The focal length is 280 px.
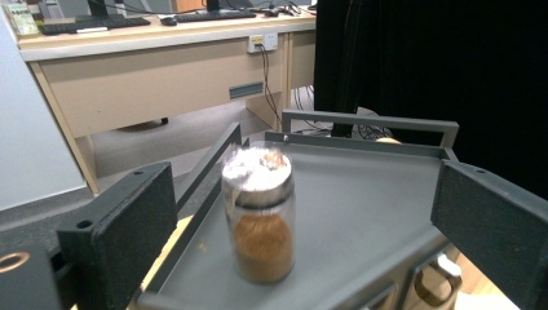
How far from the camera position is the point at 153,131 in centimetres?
211.6

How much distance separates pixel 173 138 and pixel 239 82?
67.9 cm

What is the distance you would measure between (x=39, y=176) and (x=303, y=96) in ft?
5.920

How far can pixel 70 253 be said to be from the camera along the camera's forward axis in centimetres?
5.8

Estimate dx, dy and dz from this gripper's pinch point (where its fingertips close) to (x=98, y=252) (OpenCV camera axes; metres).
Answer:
(-0.046, 0.013, -0.056)

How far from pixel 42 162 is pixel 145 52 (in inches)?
29.12

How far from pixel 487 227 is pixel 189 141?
80.20 inches

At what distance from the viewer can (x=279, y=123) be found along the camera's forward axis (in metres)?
1.987

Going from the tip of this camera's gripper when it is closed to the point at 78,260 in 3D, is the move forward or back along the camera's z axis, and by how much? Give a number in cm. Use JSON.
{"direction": "back", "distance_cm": 5.6}

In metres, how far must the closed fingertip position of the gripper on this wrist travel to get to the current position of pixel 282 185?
0.173

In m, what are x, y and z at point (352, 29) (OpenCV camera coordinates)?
(0.371, -0.601, 1.327)

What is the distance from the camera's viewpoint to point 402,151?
49.6cm

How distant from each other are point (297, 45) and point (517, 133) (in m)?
1.263

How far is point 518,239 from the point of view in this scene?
2.74 inches

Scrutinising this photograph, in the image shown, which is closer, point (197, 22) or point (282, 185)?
point (282, 185)

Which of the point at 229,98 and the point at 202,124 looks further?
the point at 202,124

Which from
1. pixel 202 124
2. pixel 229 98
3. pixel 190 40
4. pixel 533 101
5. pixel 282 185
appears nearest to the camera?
pixel 282 185

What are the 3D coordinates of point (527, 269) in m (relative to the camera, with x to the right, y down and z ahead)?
(0.062, 0.028, 0.068)

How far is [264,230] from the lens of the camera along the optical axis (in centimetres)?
28.9

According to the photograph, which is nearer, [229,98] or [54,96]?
[54,96]

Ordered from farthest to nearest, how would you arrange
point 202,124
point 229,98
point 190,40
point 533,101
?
point 202,124 > point 229,98 > point 190,40 > point 533,101

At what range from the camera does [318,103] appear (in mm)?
1713

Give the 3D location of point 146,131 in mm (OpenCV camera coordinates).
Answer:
(-961, -185, 2114)

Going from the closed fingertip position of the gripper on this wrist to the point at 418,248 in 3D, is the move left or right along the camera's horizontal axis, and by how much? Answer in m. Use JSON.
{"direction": "right", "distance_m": 0.136}

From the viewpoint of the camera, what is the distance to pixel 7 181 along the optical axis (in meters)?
1.321

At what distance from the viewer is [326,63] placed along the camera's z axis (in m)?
1.535

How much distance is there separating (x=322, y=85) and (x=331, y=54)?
0.633 ft
